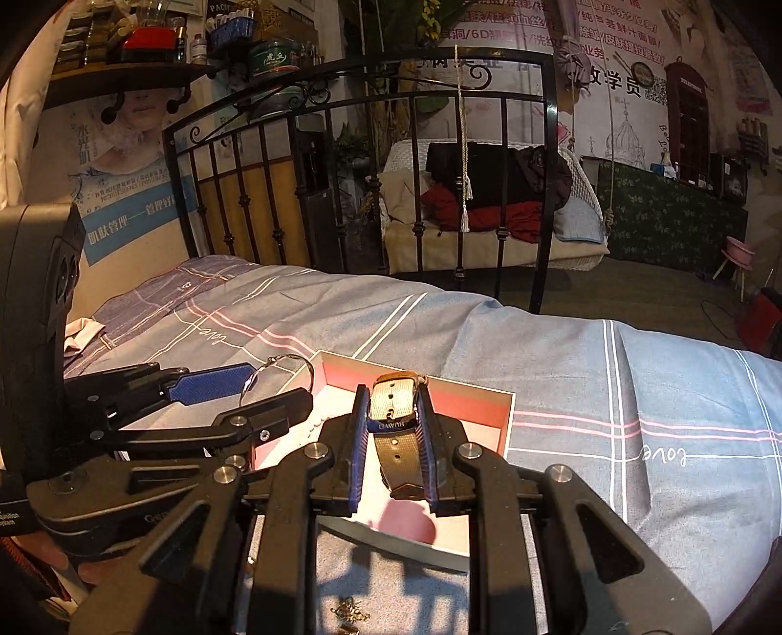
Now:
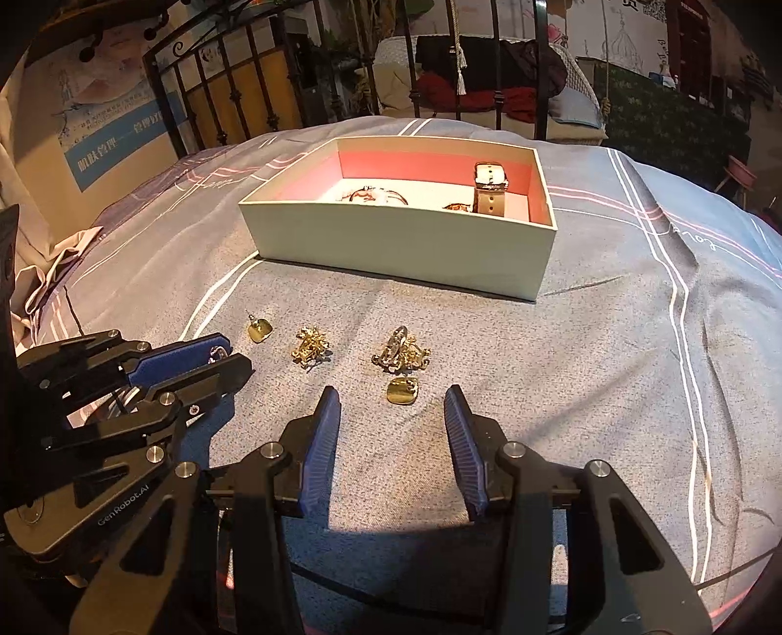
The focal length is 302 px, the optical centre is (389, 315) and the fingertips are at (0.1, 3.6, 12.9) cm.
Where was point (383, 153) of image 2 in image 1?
[365, 375]
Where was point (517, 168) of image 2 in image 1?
[495, 408]
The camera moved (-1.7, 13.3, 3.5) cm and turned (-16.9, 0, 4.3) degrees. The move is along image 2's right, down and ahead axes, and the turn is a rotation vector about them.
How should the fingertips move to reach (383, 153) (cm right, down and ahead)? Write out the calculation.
In image 1: (365, 375)
Lens distortion: too large to triangulate
Estimated depth ≈ 26.8 cm
Right of the camera ≈ -0.6 cm
Down from the camera ≈ -16.1 cm
From the fingertips = (right, down, depth) - fingertips = (-0.6, -16.1, 26.8) - (0.1, 3.6, 12.9) = (-0.7, -19.7, 13.9) cm
If I closed now, would that point be between the fingertips? no
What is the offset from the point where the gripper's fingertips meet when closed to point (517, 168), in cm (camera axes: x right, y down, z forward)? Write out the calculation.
In image 1: (495, 408)
Lens distortion: too large to triangulate
Estimated depth ≈ 23.1 cm
Right of the camera ≈ 11.6 cm
Down from the camera ≈ -13.3 cm
From the fingertips = (right, down, depth) - fingertips = (11.6, -13.3, 23.1) - (0.1, 3.6, 12.9) = (11.5, -16.9, 10.2) cm
If I closed now, would that point be between the fingertips? no
